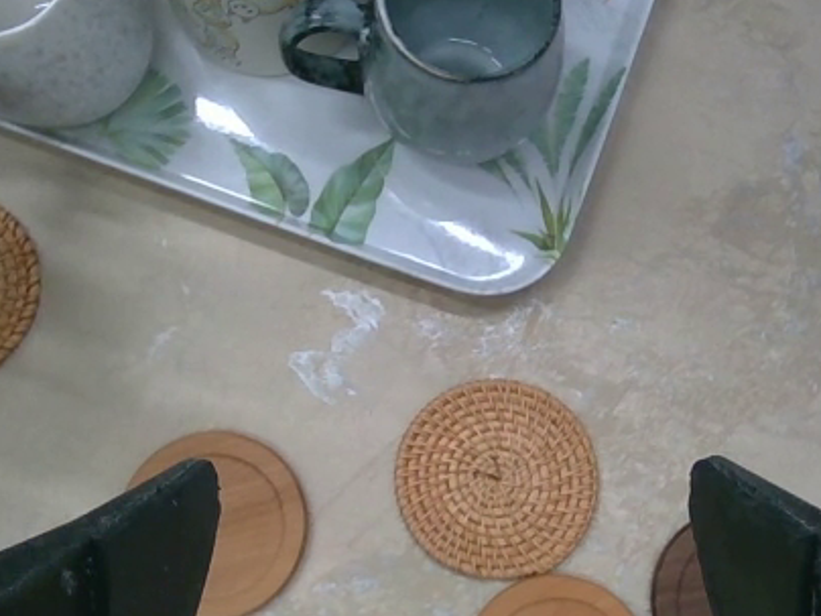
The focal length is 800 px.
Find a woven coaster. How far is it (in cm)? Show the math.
Pixel: (496, 468)
Edges: (397, 479), (596, 479)
Size in pixels = 596 - 397 = 199 px
True size ≈ 9.8 cm
Distance = focal length × true size / size in pixels = 800 × 9.8 / 199 = 39.4 cm
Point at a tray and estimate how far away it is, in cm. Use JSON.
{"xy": [212, 133], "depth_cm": 41.3}
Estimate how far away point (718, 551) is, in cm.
13.3
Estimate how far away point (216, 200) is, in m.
0.40
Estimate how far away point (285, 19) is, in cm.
34.9
